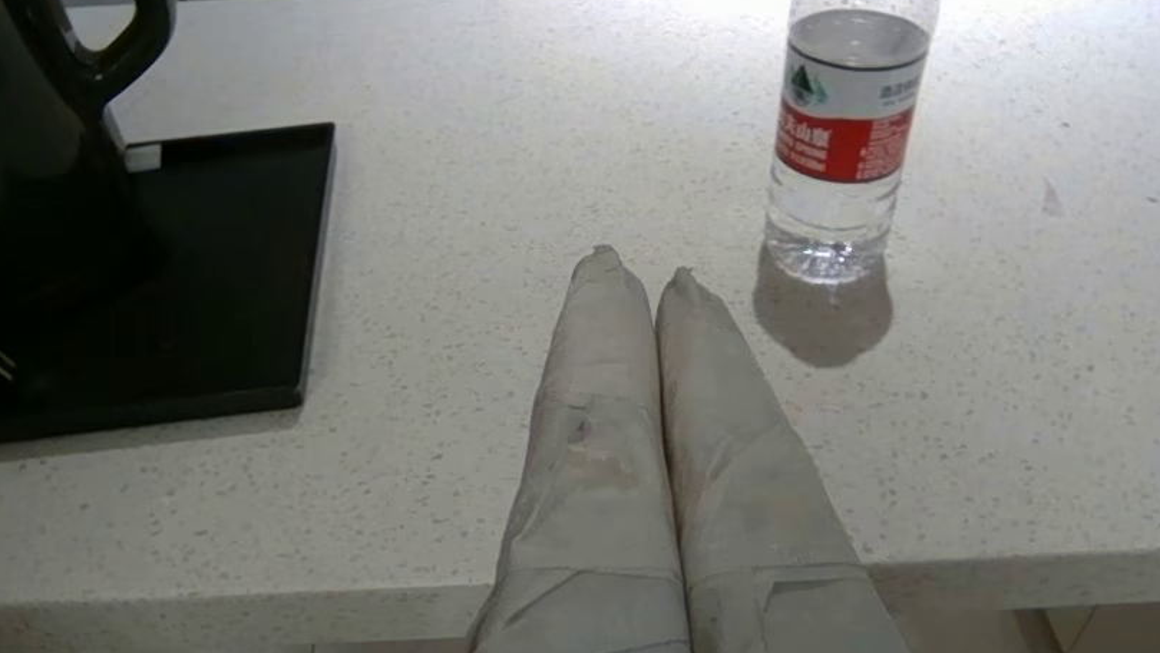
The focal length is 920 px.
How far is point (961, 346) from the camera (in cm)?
42.5
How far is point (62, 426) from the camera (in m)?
0.41
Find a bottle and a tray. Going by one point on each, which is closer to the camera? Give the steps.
Bottle: at (849, 96), depth ~ 39.6 cm
Tray: at (225, 269), depth ~ 49.2 cm
Depths: 39.6 < 49.2
Closer: bottle
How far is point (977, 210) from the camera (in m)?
0.50
